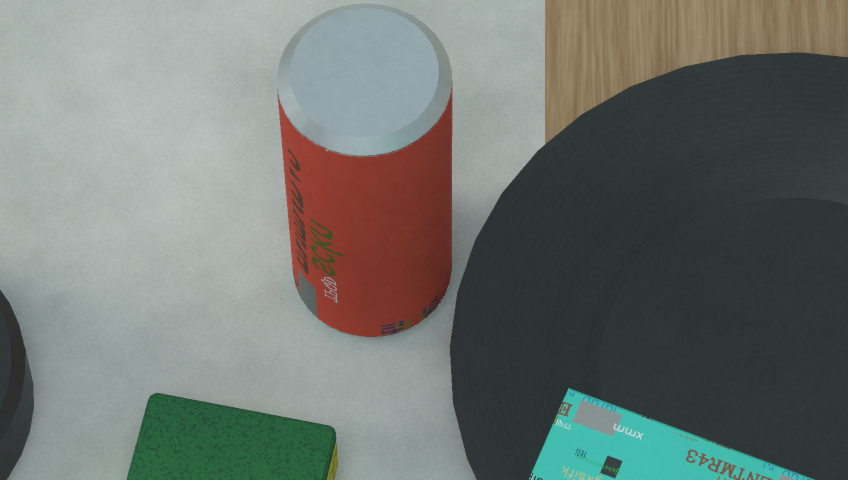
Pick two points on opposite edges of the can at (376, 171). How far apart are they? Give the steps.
True size: about 5.2 cm
Endpoints: (284, 171), (451, 171)
Apparent size = 451 - 284 = 167 px
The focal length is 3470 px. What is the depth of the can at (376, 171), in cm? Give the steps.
Distance = focal length * true size / apparent size = 3470 * 5.2 / 167 = 108.0 cm
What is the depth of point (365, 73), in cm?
104.6
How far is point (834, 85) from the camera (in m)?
1.179
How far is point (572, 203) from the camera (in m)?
1.162
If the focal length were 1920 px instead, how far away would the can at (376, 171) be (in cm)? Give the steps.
Distance = focal length * true size / apparent size = 1920 * 5.2 / 167 = 59.8 cm
